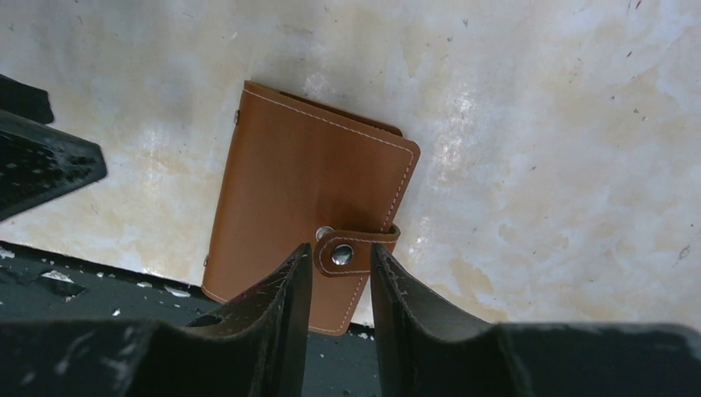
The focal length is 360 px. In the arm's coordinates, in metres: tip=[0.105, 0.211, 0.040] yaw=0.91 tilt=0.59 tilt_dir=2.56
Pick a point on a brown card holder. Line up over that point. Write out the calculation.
Brown card holder: at (322, 163)
Going straight down, the gripper lands at: (341, 247)
Error right in the image ≈ -0.009 m
Error up in the image ≈ 0.034 m
Image right, in the arm's axes = (cos(yaw), sin(yaw)) = (cos(0.91), sin(0.91)) = (0.614, 0.790)
Image up, in the arm's axes = (-sin(yaw), cos(yaw)) = (-0.790, 0.614)
Move = error right * image right + error up * image up = -0.009 * (0.614, 0.790) + 0.034 * (-0.790, 0.614) = (-0.032, 0.014) m
Target = tip + move = (0.105, 0.211) + (-0.032, 0.014) = (0.073, 0.225) m
Distance to move = sqrt((-0.032)^2 + 0.014^2) = 0.035 m
Lined up to begin with (within 0.02 m)? 0.035 >= 0.02, so no
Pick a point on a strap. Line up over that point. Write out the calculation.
Strap: at (361, 240)
Going straight down, the gripper lands at: (341, 247)
Error right in the image ≈ 0.008 m
Error up in the image ≈ 0.001 m
Image right, in the arm's axes = (cos(yaw), sin(yaw)) = (cos(0.91), sin(0.91)) = (0.614, 0.790)
Image up, in the arm's axes = (-sin(yaw), cos(yaw)) = (-0.790, 0.614)
Move = error right * image right + error up * image up = 0.008 * (0.614, 0.790) + 0.001 * (-0.790, 0.614) = (0.004, 0.007) m
Target = tip + move = (0.105, 0.211) + (0.004, 0.007) = (0.109, 0.218) m
Distance to move = sqrt(0.004^2 + 0.007^2) = 0.008 m
Lined up to begin with (within 0.02 m)? 0.008 < 0.02, so yes
